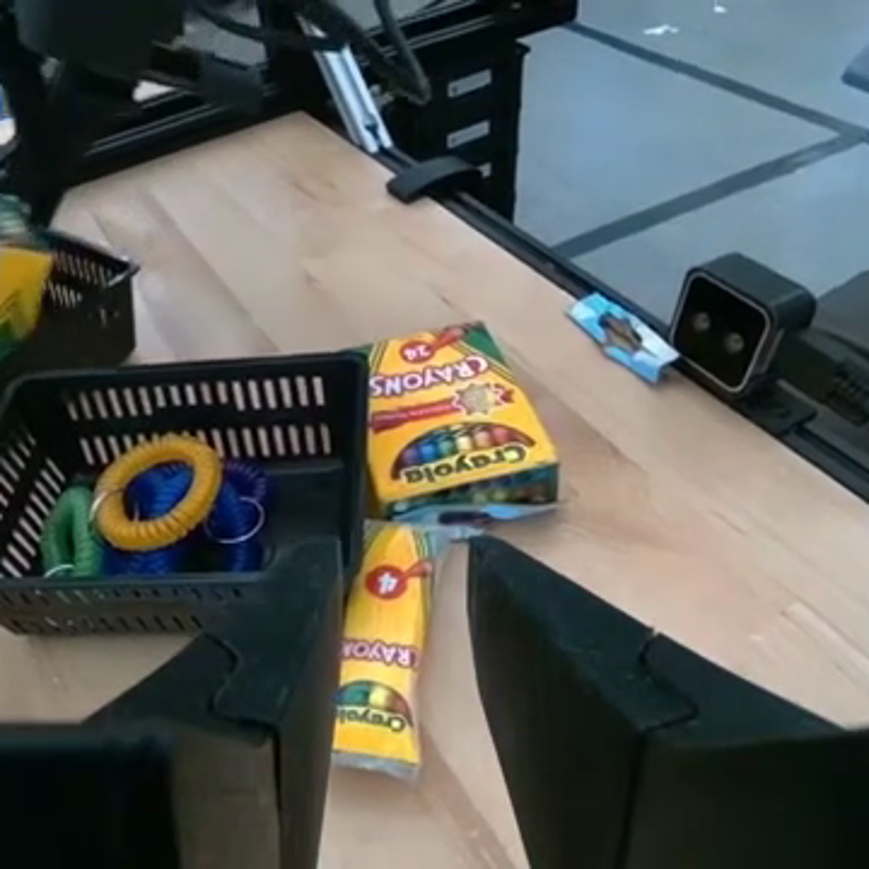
Within 2 inches, is the end effector aimed at the small packet at (375, 744)? True or false?
Answer:
False
How far is the yellow-green crayon box at (462, 450) from my fingertips? Answer in a sentence.
Answer:
The yellow-green crayon box at (462, 450) is 8.3 inches away.
By how much should the gripper move forward to bring its tips level with the small packet at (375, 744)? Tell me briefly.
Answer:
The small packet at (375, 744): 3.7 inches.
